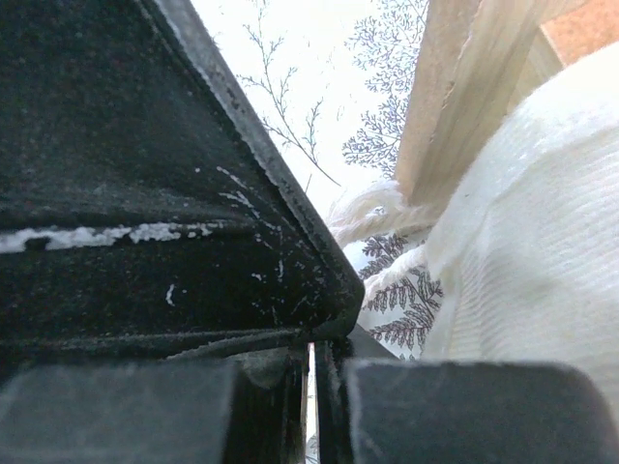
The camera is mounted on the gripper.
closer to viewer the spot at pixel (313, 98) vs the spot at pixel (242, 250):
the spot at pixel (242, 250)
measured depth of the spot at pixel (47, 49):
1.9 inches
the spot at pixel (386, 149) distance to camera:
7.6 inches
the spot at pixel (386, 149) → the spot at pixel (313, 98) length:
1.8 inches
